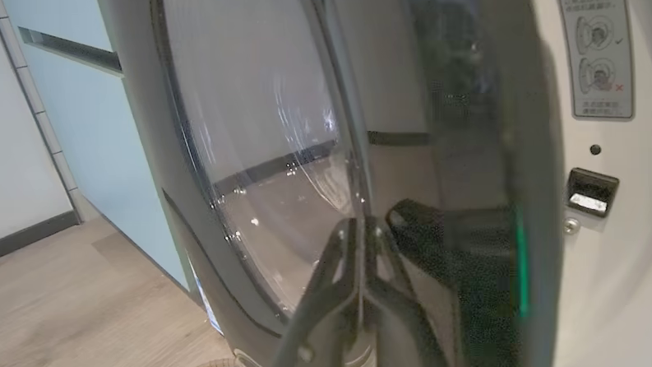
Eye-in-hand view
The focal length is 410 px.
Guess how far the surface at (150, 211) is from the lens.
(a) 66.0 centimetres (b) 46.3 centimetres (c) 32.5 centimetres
(a)
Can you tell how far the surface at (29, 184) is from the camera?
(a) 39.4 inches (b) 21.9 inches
(a)
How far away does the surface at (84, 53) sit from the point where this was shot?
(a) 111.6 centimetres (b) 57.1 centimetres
(b)
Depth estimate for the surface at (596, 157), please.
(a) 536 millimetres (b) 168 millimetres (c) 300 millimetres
(b)
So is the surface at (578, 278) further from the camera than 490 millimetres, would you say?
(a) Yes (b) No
(b)
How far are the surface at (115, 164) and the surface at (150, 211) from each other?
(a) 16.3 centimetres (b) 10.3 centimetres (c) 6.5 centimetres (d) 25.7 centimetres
(b)
